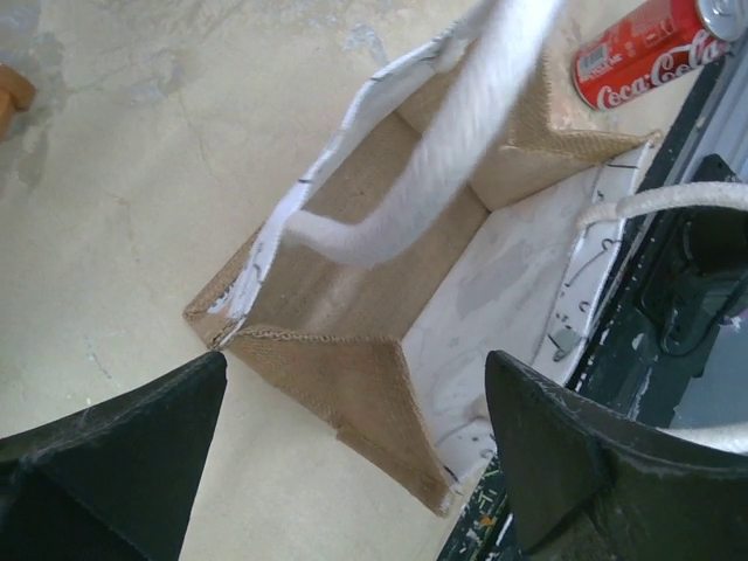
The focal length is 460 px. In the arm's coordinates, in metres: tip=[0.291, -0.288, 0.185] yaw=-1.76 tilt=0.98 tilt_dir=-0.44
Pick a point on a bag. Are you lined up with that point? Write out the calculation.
Bag: pixel (380, 350)
Where the gripper would land if lowered straight down: (276, 347)
Gap right in the picture ≈ 0.018 m
Gap up in the picture ≈ 0.002 m
Picture right, in the arm's axes = (cos(yaw), sin(yaw)) = (cos(-1.76), sin(-1.76)) = (-0.188, -0.982)
Picture up, in the arm's axes = (-sin(yaw), cos(yaw)) = (0.982, -0.188)
Move = gap right * picture right + gap up * picture up = 0.018 * (-0.188, -0.982) + 0.002 * (0.982, -0.188) = (-0.001, -0.018) m
New position = tip + move = (0.291, -0.288) + (-0.001, -0.018) = (0.290, -0.306) m
Distance to move = sqrt((-0.001)^2 + (-0.018)^2) = 0.018 m
Lined up (within 0.02 m)? 0.018 < 0.02, so yes
